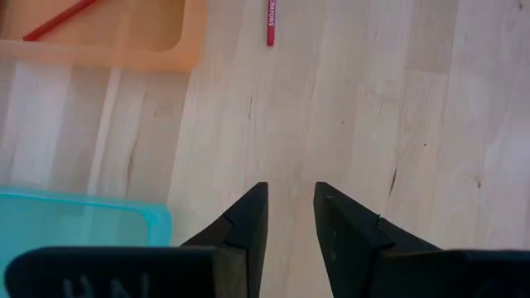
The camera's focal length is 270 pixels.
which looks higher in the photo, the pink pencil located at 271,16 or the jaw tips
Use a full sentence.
The pink pencil located at 271,16 is higher in the photo.
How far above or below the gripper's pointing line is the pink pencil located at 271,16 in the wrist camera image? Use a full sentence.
The up/down offset of the pink pencil located at 271,16 from the tool axis, in the end effector's frame, is 0.097 m up.
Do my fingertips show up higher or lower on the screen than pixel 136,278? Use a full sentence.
In the picture, the fingertips appear higher than pixel 136,278.
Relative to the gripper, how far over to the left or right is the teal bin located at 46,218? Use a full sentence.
The left/right displacement of the teal bin relative to the tool tip is 0.261 m left.
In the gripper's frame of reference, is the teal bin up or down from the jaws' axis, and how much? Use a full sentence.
To line the gripper up with the teal bin in its own frame, it must move 0.119 m down.
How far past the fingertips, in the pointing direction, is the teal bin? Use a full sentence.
In the pointing direction, the distance still to close between the jaws and the teal bin is 0.160 m.
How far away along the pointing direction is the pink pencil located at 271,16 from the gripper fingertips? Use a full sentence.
The axial distance from the jaws to the pink pencil located at 271,16 is 0.239 m.
